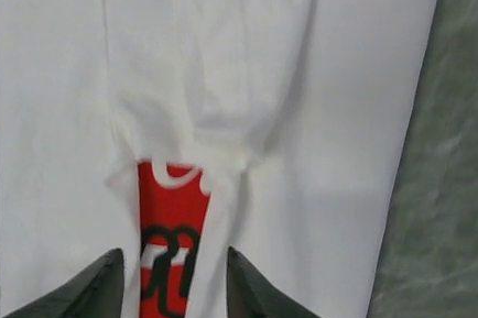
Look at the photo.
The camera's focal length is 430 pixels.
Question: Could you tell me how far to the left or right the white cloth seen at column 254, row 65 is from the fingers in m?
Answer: 0.04 m to the right

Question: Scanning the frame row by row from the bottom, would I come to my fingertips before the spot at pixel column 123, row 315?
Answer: no

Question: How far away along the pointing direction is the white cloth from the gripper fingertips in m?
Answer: 0.12 m

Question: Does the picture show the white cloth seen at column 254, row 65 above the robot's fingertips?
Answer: yes

